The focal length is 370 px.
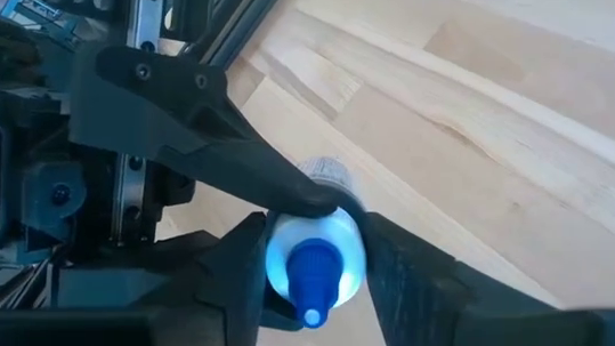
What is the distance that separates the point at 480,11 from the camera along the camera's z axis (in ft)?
0.942

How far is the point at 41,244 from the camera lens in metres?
0.125

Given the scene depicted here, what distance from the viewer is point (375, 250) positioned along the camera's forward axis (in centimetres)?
9.6

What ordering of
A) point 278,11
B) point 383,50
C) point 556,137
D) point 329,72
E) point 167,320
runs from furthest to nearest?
point 278,11
point 329,72
point 383,50
point 556,137
point 167,320

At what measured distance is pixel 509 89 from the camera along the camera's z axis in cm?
26.3

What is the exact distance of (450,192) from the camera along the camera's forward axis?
10.50 inches

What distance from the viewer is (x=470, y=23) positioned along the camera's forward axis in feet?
0.949

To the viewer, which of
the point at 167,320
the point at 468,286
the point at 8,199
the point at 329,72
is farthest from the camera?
the point at 329,72

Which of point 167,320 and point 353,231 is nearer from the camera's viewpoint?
point 167,320

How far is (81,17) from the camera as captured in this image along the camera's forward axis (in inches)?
4.85

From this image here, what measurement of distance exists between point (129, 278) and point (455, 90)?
0.255 m

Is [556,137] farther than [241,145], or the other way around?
[556,137]

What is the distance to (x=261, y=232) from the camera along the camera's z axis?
88mm

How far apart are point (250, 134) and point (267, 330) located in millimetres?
231

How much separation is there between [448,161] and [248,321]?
0.230m

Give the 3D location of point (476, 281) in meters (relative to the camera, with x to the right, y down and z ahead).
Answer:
(0.029, 0.019, 0.066)

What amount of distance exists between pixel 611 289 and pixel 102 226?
25.9 cm

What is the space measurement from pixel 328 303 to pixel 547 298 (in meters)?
0.202

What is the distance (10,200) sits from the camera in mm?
118

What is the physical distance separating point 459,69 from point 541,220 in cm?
12.2

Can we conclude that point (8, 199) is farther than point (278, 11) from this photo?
No

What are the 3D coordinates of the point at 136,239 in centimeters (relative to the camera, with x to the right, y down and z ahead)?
(-6.9, 2.7, 14.4)

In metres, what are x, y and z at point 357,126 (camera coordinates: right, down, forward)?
(0.042, -0.040, 0.318)
